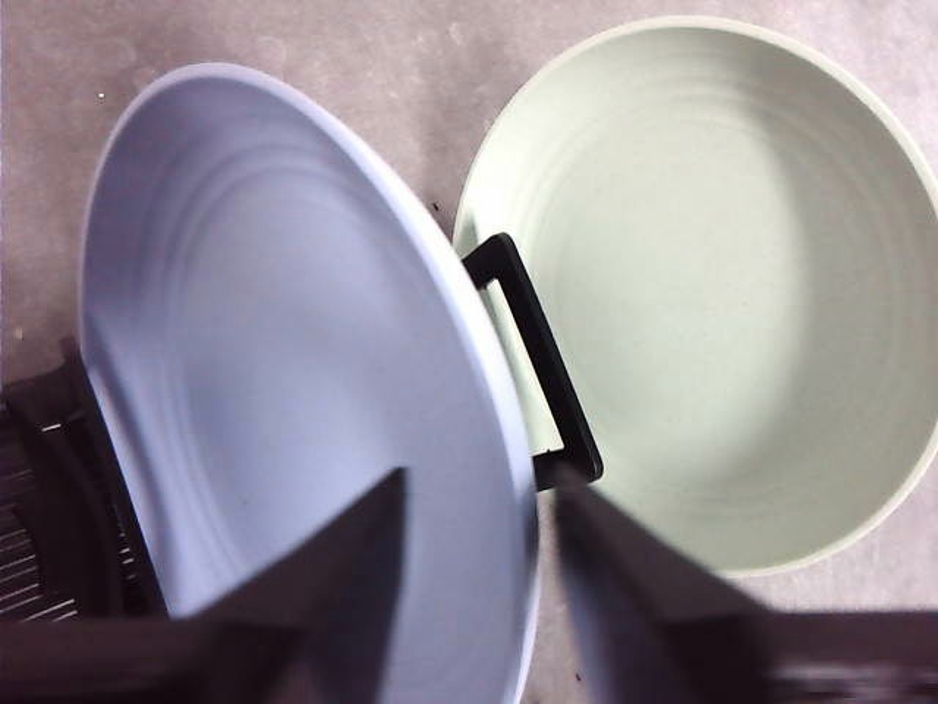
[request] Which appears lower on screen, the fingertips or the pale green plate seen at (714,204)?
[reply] the fingertips
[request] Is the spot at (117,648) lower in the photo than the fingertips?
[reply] yes
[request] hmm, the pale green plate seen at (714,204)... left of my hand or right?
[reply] right
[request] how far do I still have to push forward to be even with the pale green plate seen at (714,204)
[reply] 13.6 cm
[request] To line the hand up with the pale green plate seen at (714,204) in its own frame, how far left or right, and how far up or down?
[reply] 8.2 cm to the right and 3.7 cm up
